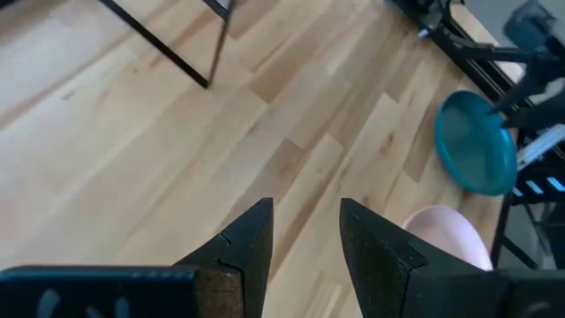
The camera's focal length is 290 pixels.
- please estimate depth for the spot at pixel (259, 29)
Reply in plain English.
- The distance from the camera to the spot at pixel (259, 29) is 42.1 centimeters.
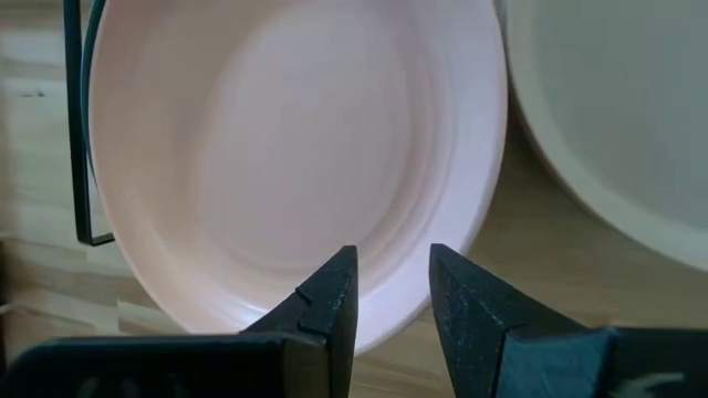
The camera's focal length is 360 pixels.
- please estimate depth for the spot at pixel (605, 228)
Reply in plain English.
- The distance from the camera to the spot at pixel (605, 228) is 15.9 centimeters.
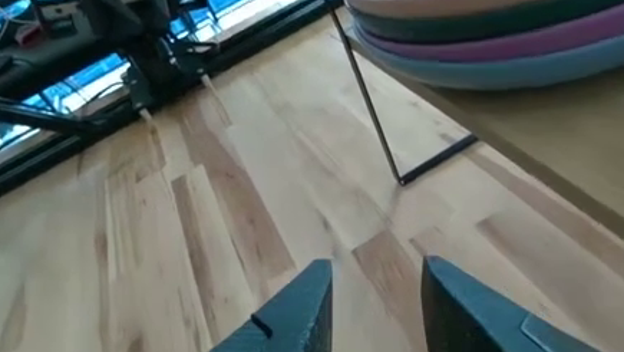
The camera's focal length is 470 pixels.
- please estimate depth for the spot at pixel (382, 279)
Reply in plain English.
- The distance from the camera to the spot at pixel (382, 279) is 35.2 centimeters.
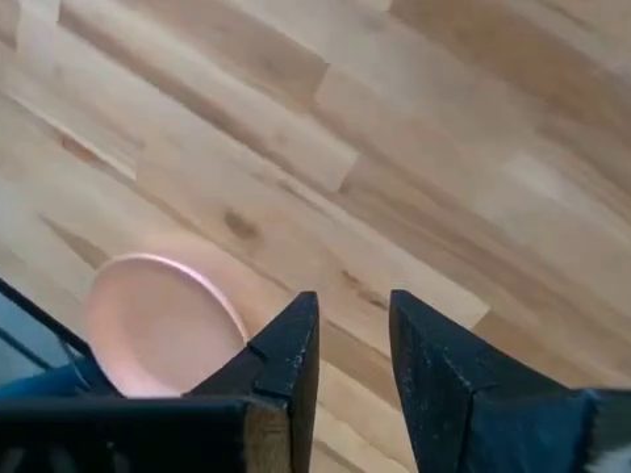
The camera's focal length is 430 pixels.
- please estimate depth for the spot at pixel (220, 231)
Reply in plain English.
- The distance from the camera to the spot at pixel (220, 231) is 37.6 centimeters.
